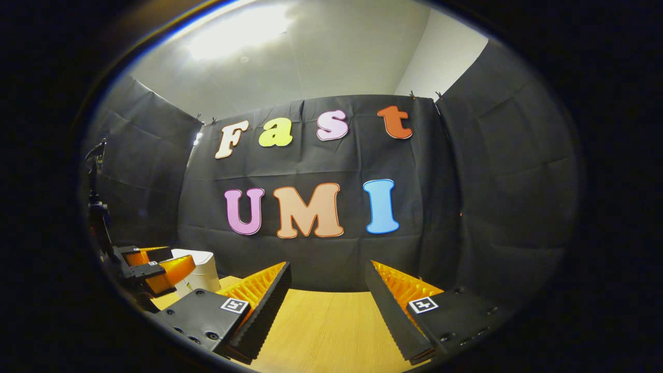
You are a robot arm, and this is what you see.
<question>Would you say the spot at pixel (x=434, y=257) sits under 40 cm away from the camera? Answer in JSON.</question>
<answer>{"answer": false}</answer>
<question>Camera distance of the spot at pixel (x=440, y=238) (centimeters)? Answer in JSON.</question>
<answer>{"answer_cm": 74.3}</answer>
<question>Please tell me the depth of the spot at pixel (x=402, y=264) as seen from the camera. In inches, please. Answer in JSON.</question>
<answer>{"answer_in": 29.3}</answer>
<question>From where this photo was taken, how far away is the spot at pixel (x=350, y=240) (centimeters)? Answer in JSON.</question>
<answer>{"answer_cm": 81.0}</answer>
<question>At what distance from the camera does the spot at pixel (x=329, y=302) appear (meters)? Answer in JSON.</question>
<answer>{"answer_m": 0.674}</answer>
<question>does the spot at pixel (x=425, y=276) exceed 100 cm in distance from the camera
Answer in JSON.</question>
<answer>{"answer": false}</answer>
